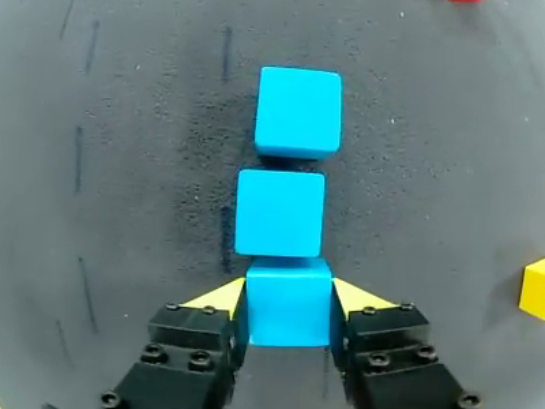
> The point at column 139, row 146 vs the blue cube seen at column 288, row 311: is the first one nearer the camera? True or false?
False
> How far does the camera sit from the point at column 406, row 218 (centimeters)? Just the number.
13
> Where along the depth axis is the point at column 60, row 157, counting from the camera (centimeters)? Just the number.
13
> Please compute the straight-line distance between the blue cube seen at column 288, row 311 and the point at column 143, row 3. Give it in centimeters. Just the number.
17
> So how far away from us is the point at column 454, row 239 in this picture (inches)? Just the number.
5
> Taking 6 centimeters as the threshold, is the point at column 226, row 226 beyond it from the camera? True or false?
True
